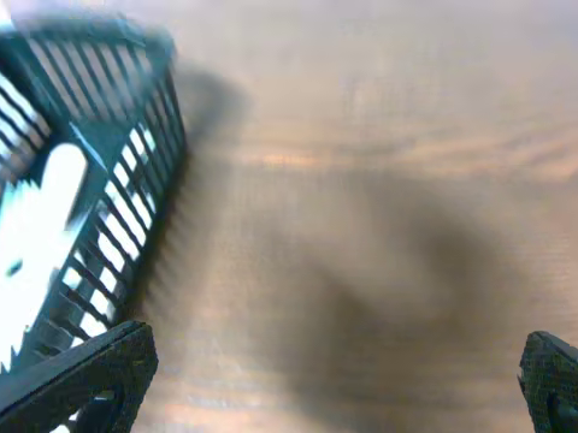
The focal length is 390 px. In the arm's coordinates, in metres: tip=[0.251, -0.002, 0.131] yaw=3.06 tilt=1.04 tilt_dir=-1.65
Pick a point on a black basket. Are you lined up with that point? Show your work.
Black basket: at (64, 79)
Where the gripper would land if it went straight down: (336, 429)
Error right in the picture ~ -0.198 m
Error up in the picture ~ 0.214 m
Picture right, in the arm's axes = (cos(yaw), sin(yaw)) = (cos(3.06), sin(3.06)) = (-0.997, 0.082)
Picture up, in the arm's axes = (-sin(yaw), cos(yaw)) = (-0.082, -0.997)
Move = error right * picture right + error up * picture up = -0.198 * (-0.997, 0.082) + 0.214 * (-0.082, -0.997) = (0.180, -0.230) m
New position = tip + move = (0.251, -0.002) + (0.180, -0.230) = (0.431, -0.232) m
Distance to move = sqrt(0.180**2 + (-0.230)**2) = 0.292 m
Lined up (within 0.02 m)? 0.292 >= 0.02, so no
